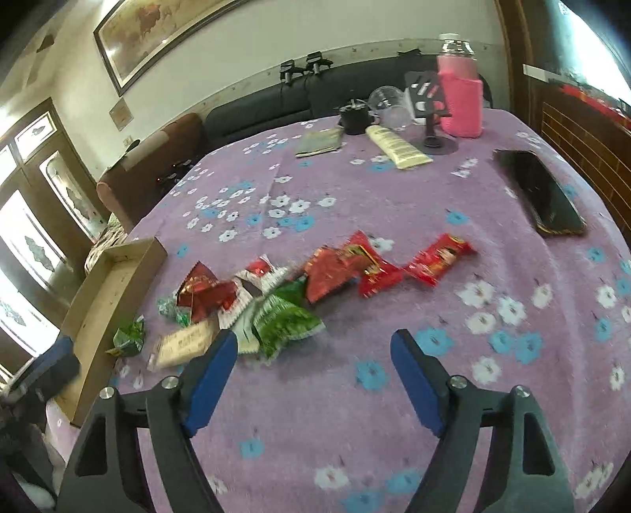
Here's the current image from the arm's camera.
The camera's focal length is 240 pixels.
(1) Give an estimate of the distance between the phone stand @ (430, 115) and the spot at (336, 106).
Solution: Straight line: 108.2 cm.
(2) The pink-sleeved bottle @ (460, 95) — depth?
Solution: The depth is 24.7 cm.
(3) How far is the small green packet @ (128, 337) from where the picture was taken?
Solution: About 19.7 cm.
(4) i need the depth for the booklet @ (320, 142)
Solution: I'd estimate 41.6 cm.
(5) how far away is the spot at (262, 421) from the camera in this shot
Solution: It's roughly 14.1 cm from the lens.
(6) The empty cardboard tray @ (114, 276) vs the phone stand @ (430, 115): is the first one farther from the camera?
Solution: yes
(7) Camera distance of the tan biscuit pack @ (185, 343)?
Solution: Estimated at 19.0 cm.
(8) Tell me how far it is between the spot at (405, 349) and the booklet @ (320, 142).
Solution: Estimated: 42.0 cm.
